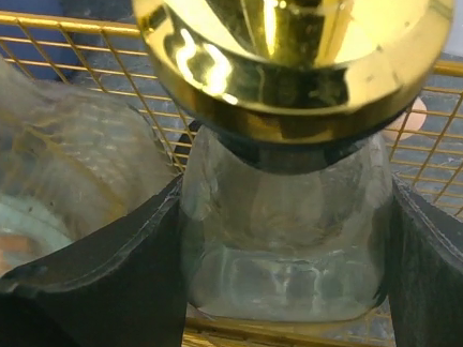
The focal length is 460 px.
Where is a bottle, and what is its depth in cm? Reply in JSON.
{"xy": [286, 210], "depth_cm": 9.6}
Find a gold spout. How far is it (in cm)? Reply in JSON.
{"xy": [293, 14], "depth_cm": 5.8}
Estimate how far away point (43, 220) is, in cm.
10.9
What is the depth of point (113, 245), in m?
0.087
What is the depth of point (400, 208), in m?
0.111
